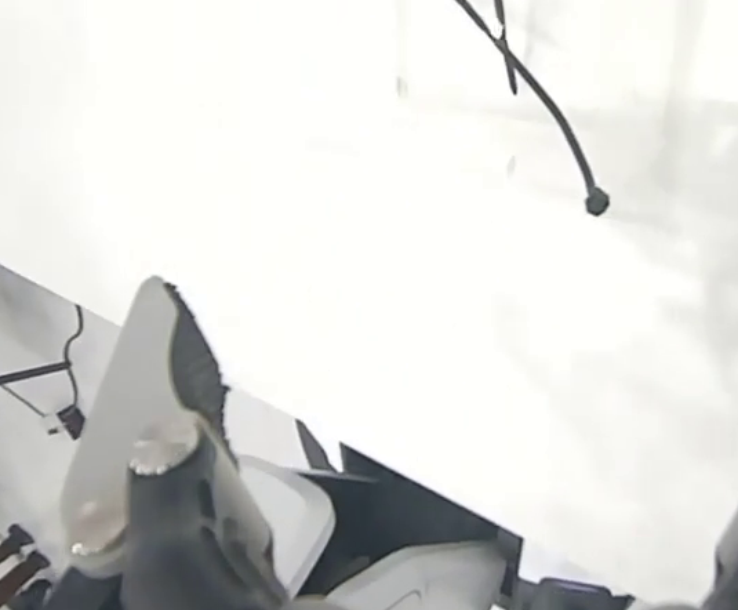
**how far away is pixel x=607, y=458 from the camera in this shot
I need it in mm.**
212 millimetres

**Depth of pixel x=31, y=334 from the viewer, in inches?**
96 inches

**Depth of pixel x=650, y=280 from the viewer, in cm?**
17 centimetres

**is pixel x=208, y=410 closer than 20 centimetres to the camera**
yes

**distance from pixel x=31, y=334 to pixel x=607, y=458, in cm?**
250 centimetres

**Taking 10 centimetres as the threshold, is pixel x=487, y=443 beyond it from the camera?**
yes

